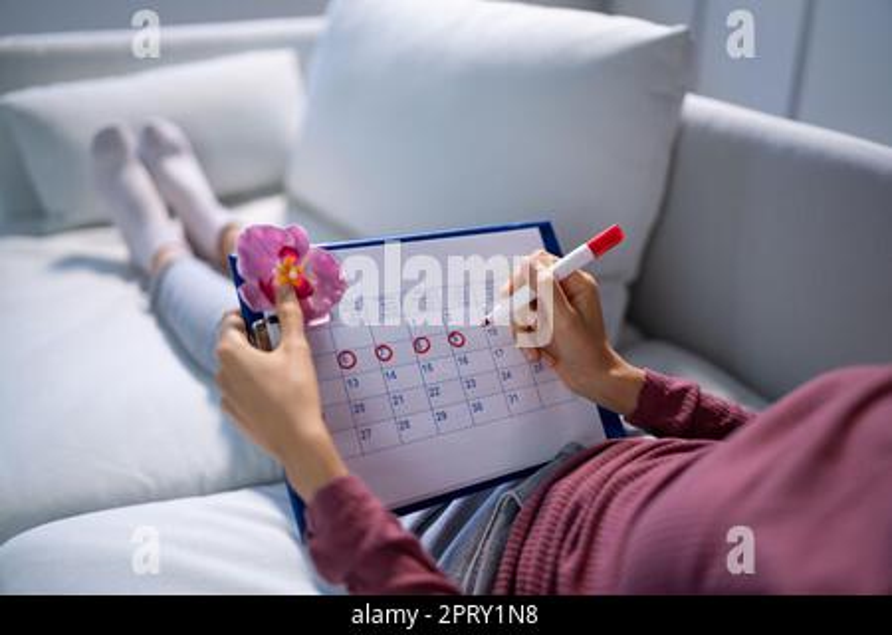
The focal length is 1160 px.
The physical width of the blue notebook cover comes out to 31.3 centimetres.
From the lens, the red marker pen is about 91.6 centimetres away.
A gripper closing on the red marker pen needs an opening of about 1.3 centimetres.
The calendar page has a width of 24.5 centimetres.
